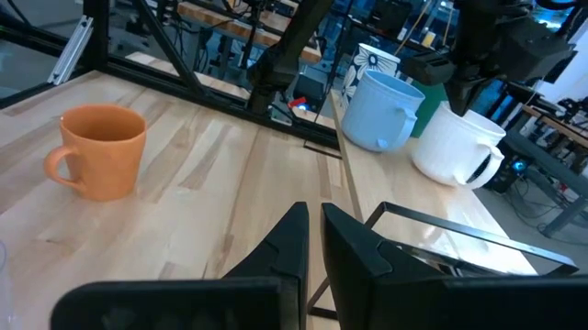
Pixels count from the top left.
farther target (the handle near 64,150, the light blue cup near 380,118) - the light blue cup
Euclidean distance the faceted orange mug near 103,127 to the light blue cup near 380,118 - 14 inches
